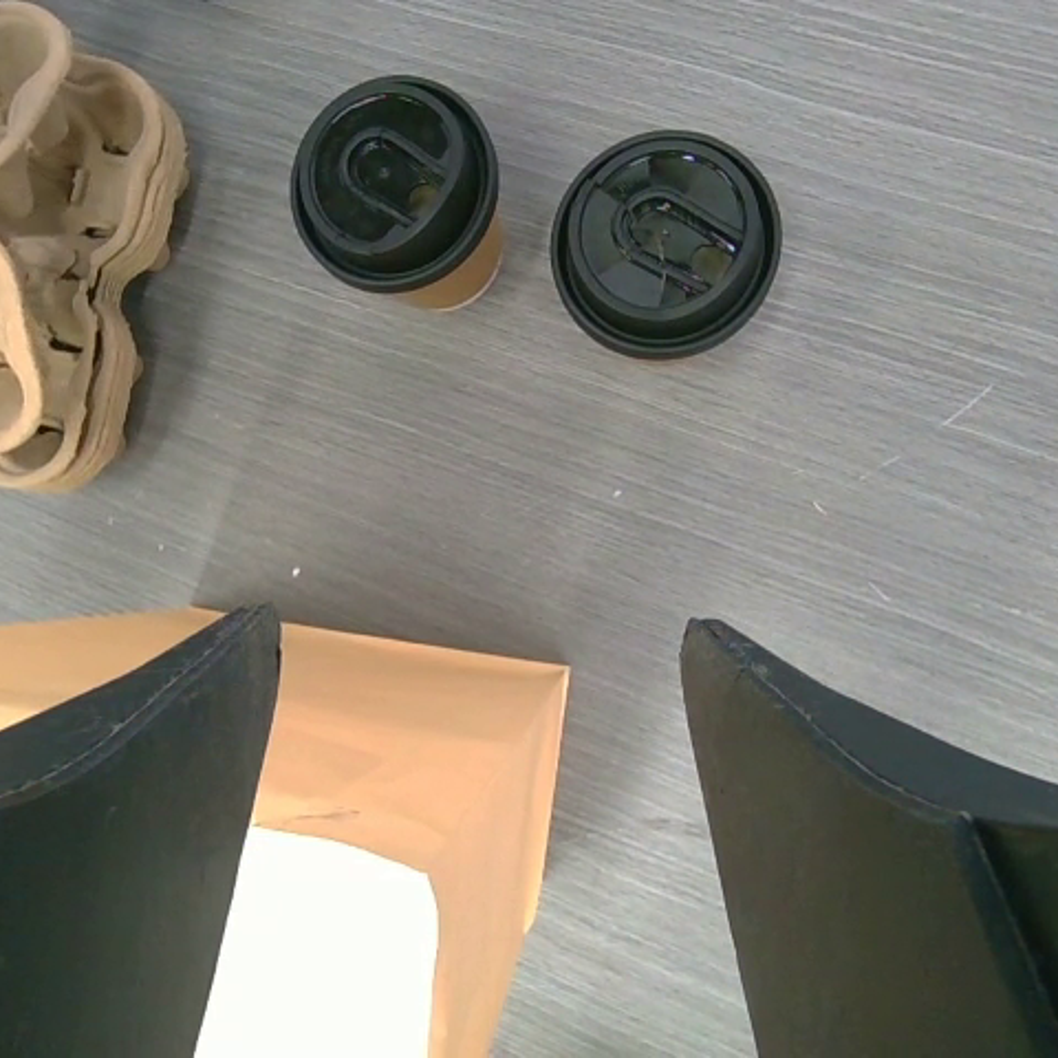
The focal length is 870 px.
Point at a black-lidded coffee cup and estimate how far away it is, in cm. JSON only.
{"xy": [393, 192], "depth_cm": 35.0}
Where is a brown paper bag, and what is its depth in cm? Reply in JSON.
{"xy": [413, 754], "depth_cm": 24.1}
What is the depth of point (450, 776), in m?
0.225
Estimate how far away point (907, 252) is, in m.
0.406
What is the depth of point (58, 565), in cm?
48.7
